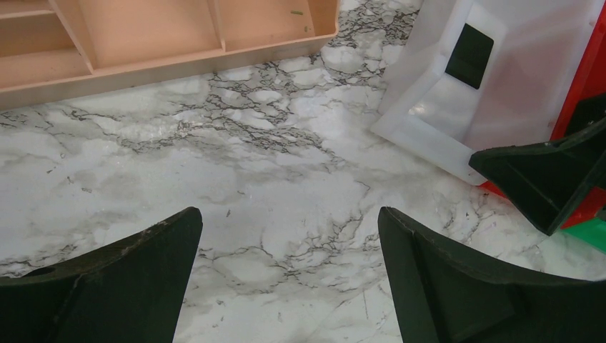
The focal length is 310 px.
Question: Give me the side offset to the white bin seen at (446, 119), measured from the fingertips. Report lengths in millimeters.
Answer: Maybe 148 mm right.

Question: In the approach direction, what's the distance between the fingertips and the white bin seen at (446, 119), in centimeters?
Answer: 15.5 cm forward.

